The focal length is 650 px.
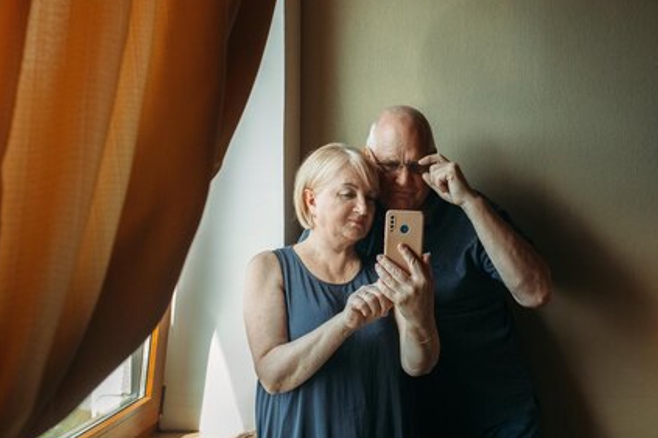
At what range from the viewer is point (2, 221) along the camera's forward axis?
65cm

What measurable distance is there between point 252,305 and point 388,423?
39 centimetres

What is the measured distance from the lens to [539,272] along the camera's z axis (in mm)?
1620

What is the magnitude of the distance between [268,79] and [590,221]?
1.05 meters

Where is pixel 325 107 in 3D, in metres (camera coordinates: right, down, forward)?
(-0.01, -0.35, 2.03)

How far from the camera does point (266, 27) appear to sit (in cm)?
113

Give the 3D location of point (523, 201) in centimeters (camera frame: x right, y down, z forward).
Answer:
(59, -5, 194)

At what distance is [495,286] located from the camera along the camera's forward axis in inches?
69.3

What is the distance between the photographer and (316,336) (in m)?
1.32

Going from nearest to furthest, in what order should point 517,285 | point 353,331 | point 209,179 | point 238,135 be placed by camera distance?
point 209,179 < point 353,331 < point 517,285 < point 238,135

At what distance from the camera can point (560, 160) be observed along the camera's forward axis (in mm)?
1912

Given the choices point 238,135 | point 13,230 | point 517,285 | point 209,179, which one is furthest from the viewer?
point 238,135

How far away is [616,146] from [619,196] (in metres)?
0.15

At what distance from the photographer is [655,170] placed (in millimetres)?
1868

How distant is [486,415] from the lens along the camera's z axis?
172 centimetres

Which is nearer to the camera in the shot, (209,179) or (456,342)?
(209,179)

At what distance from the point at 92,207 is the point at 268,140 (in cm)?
118

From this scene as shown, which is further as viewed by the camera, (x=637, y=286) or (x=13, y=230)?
(x=637, y=286)

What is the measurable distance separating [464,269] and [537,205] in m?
0.41

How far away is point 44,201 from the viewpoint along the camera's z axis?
66 centimetres

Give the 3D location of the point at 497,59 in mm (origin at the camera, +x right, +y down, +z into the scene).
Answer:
(511, -485, 1932)

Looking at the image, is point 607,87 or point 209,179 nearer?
point 209,179

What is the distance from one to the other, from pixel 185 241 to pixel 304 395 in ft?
2.13
